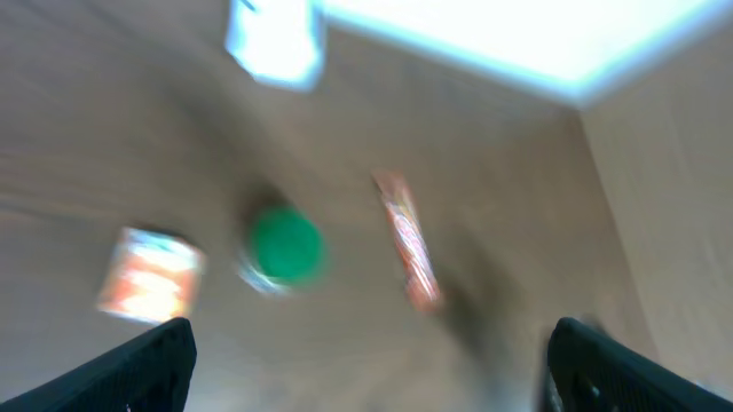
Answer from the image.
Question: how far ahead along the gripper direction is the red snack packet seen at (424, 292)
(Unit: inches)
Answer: 13.5

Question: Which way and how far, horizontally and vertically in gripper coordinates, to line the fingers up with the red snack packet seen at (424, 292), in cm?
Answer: 7.6 right, 26.3 down

